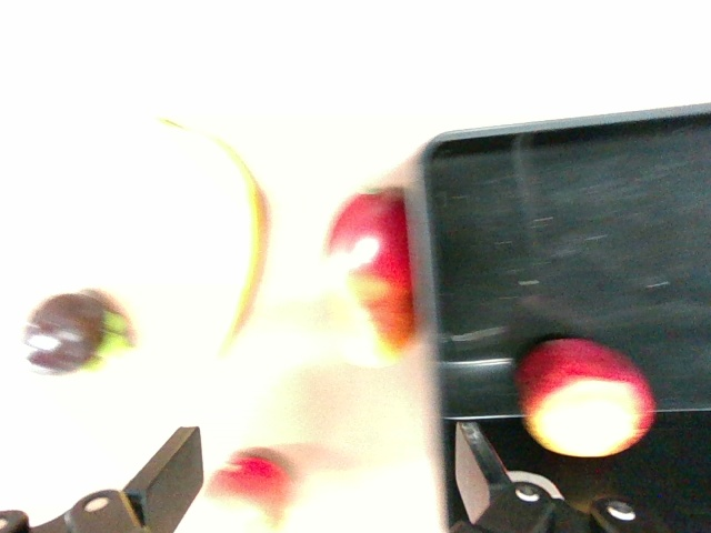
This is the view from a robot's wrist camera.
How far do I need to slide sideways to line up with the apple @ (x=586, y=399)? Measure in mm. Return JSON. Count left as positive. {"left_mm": -147}
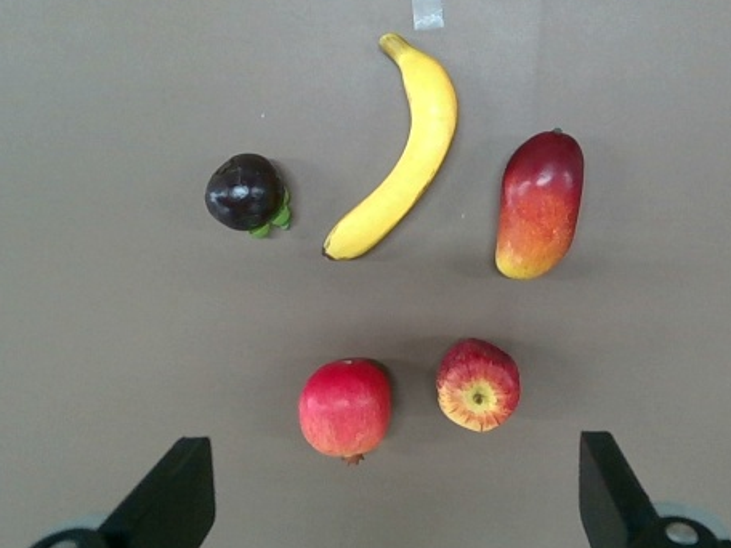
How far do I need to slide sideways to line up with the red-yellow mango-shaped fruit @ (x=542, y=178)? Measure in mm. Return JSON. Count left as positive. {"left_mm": -87}
